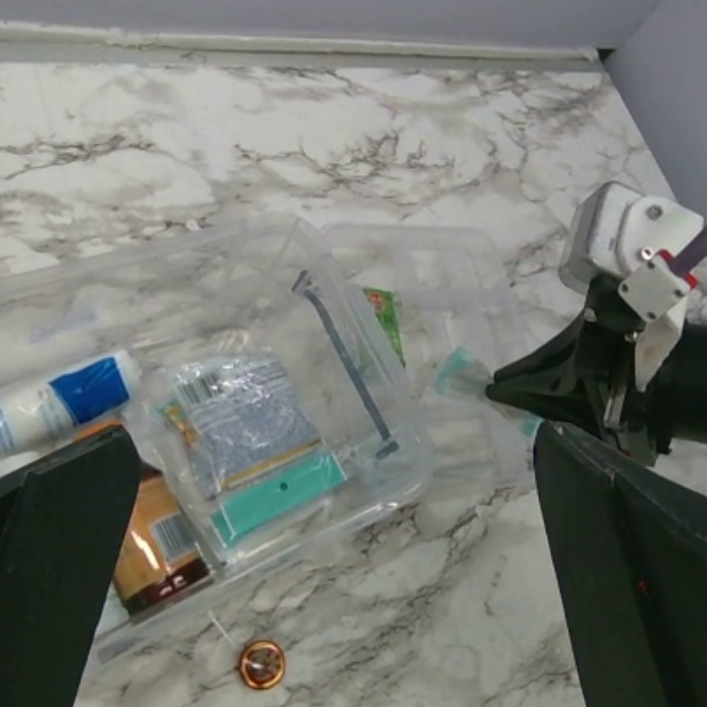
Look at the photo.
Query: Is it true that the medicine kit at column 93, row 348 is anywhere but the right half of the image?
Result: yes
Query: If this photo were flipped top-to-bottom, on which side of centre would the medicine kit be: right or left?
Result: left
